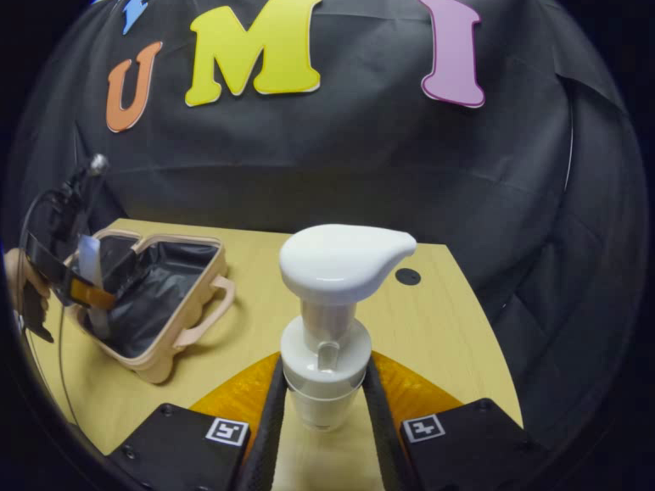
**Determine whether the surface at (111, 128) is positioned at a distance of less than 35 centimetres from the camera.**
No

**Is the surface at (189, 88) further back in the scene than the surface at (516, 174)?**
No

**How long would a straight line from the surface at (189, 88) to the surface at (156, 226) be, in centimeters?**
About 46.6 centimetres.

**closest to cam between the surface at (477, 120) and the surface at (371, 250)?**
That's the surface at (371, 250).

**depth of the surface at (156, 226)
Report lengths in centimeters.**
It's 73.2 centimetres away.

**the depth at the surface at (438, 79), in centimeters?**
It's roughly 49.1 centimetres from the lens.

